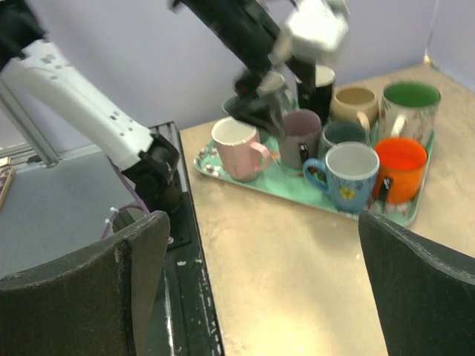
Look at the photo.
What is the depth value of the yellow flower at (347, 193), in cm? Around 49.9 cm.
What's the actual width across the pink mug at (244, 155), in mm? Close to 78 mm.
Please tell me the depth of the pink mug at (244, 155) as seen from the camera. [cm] 57.0 cm, roughly.
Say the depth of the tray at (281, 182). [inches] Its depth is about 24.9 in.
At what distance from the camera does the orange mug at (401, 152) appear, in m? I'd estimate 0.547 m.
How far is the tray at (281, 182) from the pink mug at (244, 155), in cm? Around 10.3 cm, point to point.
